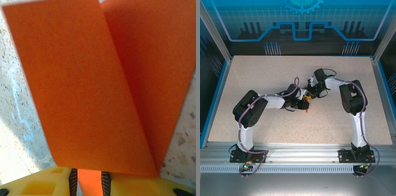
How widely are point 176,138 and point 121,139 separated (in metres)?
0.02

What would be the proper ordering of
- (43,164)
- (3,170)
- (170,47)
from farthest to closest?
(3,170) → (43,164) → (170,47)

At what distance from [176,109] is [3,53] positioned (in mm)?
137

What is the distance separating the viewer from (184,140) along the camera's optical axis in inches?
2.37

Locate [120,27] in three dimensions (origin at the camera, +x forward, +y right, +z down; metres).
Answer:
(0.062, 0.008, -0.024)

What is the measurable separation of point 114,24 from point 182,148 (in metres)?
0.05

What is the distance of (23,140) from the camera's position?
178mm

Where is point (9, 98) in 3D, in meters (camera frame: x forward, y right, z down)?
(0.167, -0.085, 0.000)

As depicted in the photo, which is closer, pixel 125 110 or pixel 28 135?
pixel 125 110

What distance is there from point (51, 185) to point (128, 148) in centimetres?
3.2

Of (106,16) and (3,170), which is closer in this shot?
(106,16)

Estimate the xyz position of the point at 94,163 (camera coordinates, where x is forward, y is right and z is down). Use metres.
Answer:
(0.066, -0.001, 0.024)

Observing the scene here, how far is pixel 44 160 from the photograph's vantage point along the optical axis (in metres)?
0.15

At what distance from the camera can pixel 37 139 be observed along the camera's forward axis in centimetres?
15.0

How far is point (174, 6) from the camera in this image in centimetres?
5.0

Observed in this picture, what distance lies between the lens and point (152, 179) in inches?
2.73

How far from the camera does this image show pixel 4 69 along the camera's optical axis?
0.498ft

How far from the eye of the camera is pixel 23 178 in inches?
2.65

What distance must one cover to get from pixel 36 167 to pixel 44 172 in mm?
119

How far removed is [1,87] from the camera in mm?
172

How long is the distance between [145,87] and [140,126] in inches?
0.60

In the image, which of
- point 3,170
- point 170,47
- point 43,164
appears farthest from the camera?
point 3,170
